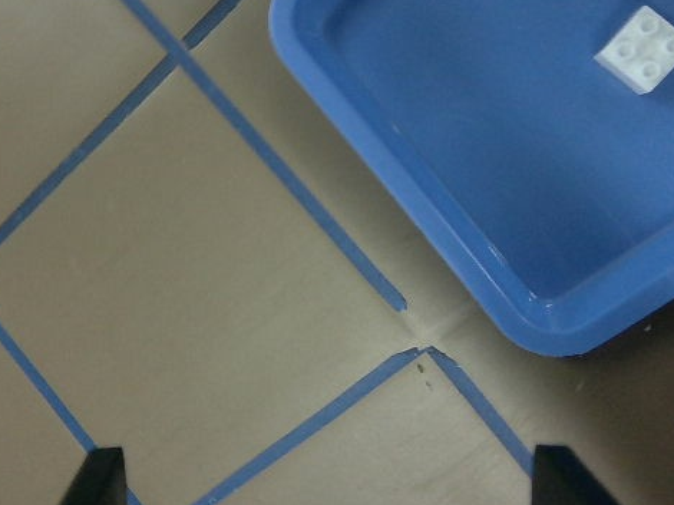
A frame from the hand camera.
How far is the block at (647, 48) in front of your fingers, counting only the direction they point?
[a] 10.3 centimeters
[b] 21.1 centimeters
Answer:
b
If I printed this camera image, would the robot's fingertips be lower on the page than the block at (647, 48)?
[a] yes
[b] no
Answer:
a
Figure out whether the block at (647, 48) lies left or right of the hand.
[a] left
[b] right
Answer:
b
